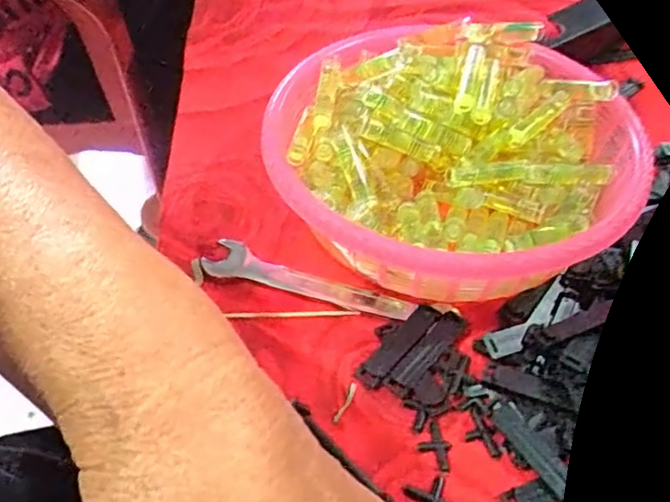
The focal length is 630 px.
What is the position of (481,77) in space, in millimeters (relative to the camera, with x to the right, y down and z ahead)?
(74, -88, 319)

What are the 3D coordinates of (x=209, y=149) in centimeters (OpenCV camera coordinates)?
(-6.9, -5.5, 34.5)

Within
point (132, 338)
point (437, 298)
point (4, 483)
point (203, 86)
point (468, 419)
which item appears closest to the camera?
point (132, 338)

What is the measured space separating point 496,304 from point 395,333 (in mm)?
49

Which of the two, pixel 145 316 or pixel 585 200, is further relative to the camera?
pixel 585 200

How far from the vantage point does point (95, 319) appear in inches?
5.28

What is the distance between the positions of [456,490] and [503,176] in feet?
0.480

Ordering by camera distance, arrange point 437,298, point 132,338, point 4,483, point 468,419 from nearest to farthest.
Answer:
1. point 132,338
2. point 468,419
3. point 437,298
4. point 4,483

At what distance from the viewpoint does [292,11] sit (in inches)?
17.62

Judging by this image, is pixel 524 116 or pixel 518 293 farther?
pixel 524 116

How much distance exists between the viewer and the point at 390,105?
30.4 cm

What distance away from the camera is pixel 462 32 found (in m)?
0.337

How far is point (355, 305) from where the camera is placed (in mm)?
283

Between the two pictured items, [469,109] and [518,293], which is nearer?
[518,293]

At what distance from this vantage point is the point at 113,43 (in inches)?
21.16

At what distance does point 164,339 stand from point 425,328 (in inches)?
6.11

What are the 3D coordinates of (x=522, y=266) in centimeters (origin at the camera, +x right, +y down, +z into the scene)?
(7.1, 0.6, 23.9)

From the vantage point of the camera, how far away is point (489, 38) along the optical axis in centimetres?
33.1

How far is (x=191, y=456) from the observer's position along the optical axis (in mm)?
126

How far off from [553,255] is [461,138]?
0.094m

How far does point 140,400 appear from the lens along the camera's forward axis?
0.421ft

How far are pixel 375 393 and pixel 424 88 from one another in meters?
0.152

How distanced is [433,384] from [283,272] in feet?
0.279
